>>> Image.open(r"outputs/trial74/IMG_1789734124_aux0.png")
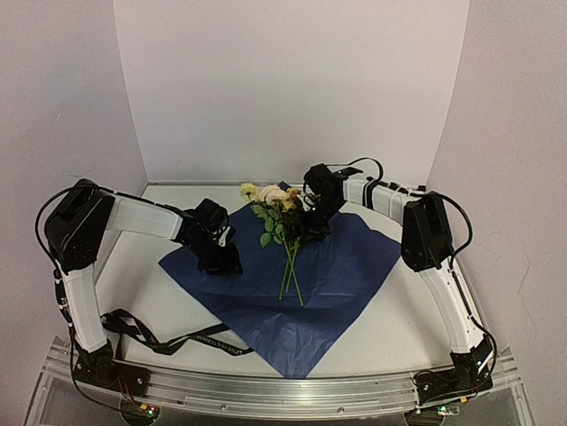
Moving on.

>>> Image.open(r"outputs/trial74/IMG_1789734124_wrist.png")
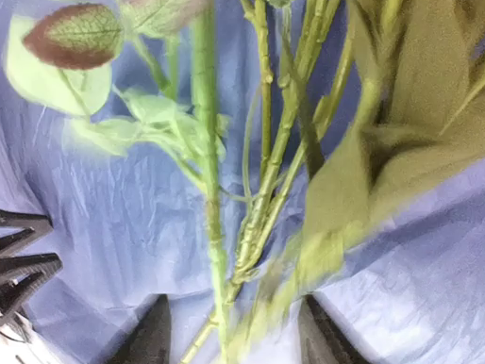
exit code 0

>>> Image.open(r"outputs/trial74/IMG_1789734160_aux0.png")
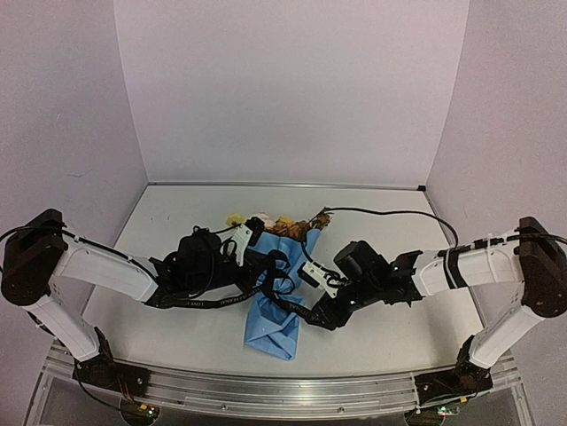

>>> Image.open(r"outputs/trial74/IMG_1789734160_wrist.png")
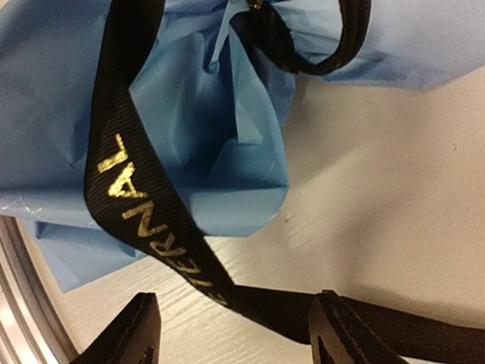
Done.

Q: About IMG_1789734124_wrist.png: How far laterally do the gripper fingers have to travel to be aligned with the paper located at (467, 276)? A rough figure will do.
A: right: 3 inches
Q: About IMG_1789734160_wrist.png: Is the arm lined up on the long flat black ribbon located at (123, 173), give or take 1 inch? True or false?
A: false
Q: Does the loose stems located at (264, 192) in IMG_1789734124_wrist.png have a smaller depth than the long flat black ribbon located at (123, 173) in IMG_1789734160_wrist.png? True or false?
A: false
